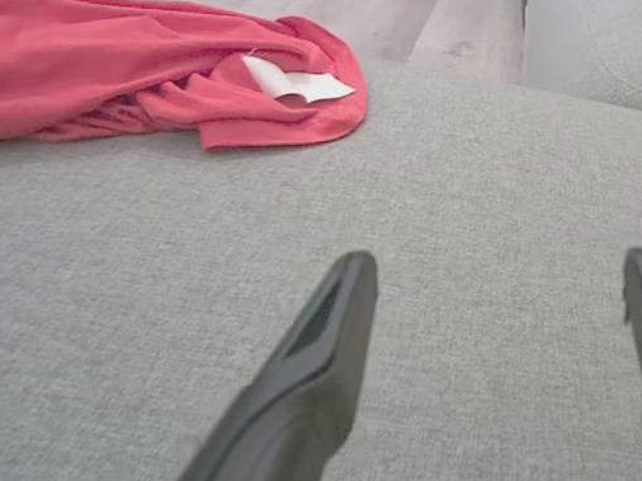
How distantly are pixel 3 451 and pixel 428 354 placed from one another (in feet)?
0.40

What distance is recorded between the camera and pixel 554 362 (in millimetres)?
209

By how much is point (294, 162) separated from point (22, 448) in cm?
16.0

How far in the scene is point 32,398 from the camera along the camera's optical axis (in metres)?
0.21

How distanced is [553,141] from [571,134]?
0.02 meters

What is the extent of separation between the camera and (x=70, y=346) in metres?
0.22

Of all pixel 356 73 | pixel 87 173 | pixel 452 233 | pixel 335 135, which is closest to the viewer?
pixel 452 233

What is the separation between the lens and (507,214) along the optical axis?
0.902 ft

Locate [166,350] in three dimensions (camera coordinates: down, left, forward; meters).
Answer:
(0.035, 0.047, 0.218)

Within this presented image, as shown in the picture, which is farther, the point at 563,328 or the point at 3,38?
the point at 3,38

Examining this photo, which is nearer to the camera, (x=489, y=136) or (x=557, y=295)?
(x=557, y=295)

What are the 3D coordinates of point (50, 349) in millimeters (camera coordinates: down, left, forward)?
(33, 80, 220)

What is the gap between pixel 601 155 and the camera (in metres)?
0.33

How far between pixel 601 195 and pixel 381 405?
17.0 cm

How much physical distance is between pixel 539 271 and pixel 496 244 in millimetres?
23

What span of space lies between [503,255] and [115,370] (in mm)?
145

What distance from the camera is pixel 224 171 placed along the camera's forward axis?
11.77 inches

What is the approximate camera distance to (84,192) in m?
0.28

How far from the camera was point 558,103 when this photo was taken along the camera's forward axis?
0.41 m

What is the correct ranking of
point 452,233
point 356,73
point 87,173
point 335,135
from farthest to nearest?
point 356,73 → point 335,135 → point 87,173 → point 452,233

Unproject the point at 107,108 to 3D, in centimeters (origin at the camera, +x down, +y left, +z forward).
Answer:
(-6.1, 9.4, 31.6)

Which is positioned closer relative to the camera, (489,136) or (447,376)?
(447,376)

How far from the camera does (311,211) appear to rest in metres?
0.27
